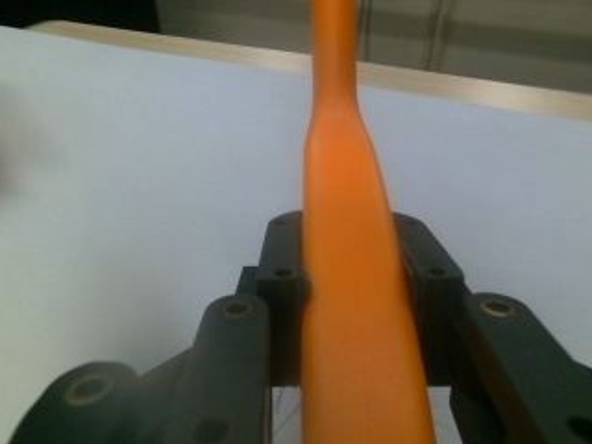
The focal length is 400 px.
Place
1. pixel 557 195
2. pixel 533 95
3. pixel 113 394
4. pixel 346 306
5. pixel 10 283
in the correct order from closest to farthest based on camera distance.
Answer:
pixel 113 394, pixel 346 306, pixel 10 283, pixel 557 195, pixel 533 95

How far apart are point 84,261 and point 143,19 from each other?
1246 millimetres

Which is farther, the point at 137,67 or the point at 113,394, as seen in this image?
the point at 137,67

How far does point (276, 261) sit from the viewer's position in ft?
0.28

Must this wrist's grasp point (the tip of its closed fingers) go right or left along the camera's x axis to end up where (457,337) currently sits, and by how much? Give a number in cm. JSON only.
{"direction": "right", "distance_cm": 1.9}

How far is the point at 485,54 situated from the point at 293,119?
4.018ft

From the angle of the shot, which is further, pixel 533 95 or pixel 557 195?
pixel 533 95

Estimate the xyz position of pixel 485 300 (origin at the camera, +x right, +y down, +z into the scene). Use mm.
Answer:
(35, 14, 72)

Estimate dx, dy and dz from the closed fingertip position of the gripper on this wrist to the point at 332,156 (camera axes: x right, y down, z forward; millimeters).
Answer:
(-1, -27, 12)

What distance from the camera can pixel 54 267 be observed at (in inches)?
8.09

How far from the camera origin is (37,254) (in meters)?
0.21

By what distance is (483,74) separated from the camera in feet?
4.30

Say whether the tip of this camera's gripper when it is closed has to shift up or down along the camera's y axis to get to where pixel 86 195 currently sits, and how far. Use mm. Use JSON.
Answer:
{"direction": "up", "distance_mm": 23}

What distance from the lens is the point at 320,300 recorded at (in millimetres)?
82

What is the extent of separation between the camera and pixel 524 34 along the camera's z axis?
1.19m

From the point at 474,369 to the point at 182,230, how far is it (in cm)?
18.3

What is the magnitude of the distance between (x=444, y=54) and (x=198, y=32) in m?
0.92

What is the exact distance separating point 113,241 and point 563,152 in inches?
11.36

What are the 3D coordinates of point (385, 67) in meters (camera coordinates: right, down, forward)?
(0.098, -0.168, 0.434)

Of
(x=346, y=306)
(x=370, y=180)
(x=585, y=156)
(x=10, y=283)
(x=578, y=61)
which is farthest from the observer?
(x=578, y=61)

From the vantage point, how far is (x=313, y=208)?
0.10 meters

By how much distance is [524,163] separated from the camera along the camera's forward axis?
0.26 m

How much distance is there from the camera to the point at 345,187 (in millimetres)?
109

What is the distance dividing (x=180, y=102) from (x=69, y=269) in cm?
18.3

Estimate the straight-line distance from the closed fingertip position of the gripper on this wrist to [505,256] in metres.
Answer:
0.13

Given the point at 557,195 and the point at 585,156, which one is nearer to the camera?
the point at 557,195

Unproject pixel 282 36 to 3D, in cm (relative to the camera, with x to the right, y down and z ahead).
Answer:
(-4.9, -66.9, 144.3)
